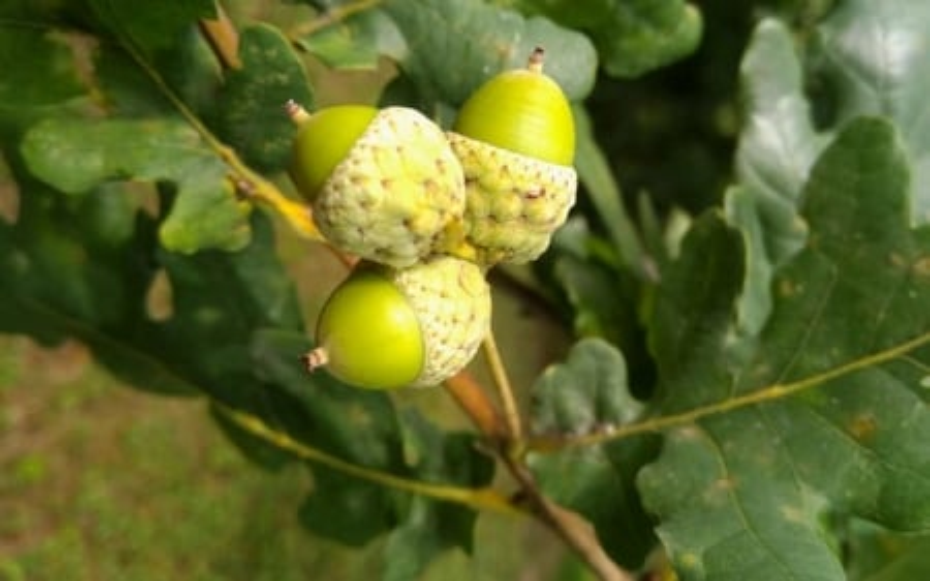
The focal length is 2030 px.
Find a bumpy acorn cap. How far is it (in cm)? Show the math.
Location: (391, 191)
Edge pixels: (352, 253), (435, 125)
Size in pixels = √((435 − 352)² + (253 − 125)²) = 153 px
Real size ≈ 1.6 cm
Depth = focal length × real size / size in pixels = 2030 × 1.6 / 153 = 21.2 cm
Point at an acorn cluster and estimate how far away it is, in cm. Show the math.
Location: (428, 220)
Edge pixels: (333, 373), (540, 50)
Size in pixels = √((540 − 333)² + (373 − 50)²) = 384 px
Real size ≈ 4.1 cm
Depth = focal length × real size / size in pixels = 2030 × 4.1 / 384 = 21.7 cm
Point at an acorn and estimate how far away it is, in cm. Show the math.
Location: (513, 166)
Edge pixels: (501, 261), (538, 48)
Size in pixels = √((538 − 501)² + (261 − 48)²) = 216 px
Real size ≈ 2.3 cm
Depth = focal length × real size / size in pixels = 2030 × 2.3 / 216 = 21.6 cm
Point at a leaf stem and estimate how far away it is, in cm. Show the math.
Location: (366, 472)
Edge pixels: (213, 406), (523, 513)
Size in pixels = √((523 − 213)² + (513 − 406)²) = 328 px
Real size ≈ 4.8 cm
Depth = focal length × real size / size in pixels = 2030 × 4.8 / 328 = 29.7 cm
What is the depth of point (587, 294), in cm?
31.2
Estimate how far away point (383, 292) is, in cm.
21.6
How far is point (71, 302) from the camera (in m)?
0.295
